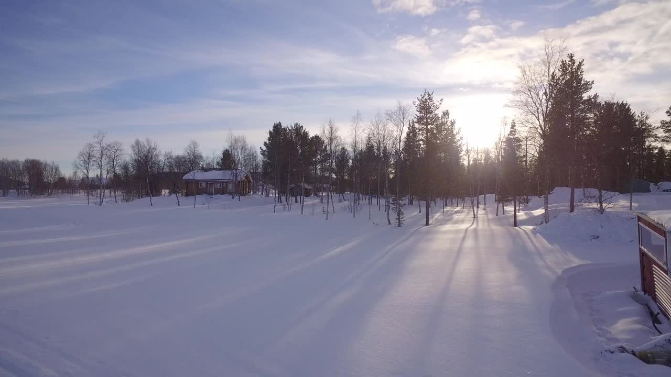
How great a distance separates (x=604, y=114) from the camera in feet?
86.4

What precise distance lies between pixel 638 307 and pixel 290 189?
57.7 meters

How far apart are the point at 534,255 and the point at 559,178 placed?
143 ft

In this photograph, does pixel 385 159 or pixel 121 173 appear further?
pixel 121 173

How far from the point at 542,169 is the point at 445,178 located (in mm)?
8174

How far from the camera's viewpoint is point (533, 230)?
21688 millimetres

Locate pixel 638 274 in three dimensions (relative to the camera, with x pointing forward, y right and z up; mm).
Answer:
(11414, 10151, -2874)

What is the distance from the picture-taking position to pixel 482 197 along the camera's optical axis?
214 feet

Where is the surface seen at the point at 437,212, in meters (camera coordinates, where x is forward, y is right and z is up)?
(43.78, 13.18, -3.14)

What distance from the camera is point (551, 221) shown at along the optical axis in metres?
20.3

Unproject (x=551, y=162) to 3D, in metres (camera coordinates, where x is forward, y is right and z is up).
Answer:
(26.19, 16.60, 2.00)

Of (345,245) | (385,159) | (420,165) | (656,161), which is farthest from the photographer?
(656,161)

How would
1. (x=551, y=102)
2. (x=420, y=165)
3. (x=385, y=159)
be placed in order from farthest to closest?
(x=385, y=159) > (x=420, y=165) > (x=551, y=102)

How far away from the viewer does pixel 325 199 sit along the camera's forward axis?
63188mm

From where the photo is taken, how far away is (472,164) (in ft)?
194

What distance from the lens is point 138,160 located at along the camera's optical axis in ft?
195

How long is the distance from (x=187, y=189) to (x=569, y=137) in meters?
57.9

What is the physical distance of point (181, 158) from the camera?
256 ft

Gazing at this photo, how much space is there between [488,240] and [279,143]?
36.1 metres

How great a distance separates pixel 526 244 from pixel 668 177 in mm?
53585

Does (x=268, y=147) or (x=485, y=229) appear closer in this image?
(x=485, y=229)

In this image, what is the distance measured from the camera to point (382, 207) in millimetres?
48562

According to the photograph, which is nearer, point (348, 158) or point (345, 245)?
point (345, 245)
